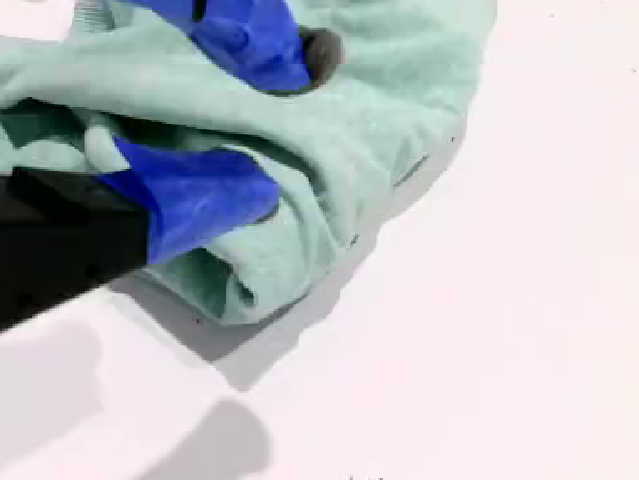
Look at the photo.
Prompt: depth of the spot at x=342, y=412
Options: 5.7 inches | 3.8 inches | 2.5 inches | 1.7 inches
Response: 5.7 inches

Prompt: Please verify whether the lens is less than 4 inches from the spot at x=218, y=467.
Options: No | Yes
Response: No

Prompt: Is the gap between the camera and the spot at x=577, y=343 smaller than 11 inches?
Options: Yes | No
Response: Yes

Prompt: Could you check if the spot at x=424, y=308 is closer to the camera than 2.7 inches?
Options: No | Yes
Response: No

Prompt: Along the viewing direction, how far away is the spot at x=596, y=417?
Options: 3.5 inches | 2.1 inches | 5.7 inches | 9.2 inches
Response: 5.7 inches

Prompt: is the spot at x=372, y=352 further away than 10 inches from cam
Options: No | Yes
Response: No

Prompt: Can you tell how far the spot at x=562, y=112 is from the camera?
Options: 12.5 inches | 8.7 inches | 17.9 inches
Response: 8.7 inches

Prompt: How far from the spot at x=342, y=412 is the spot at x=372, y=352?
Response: 0.6 inches

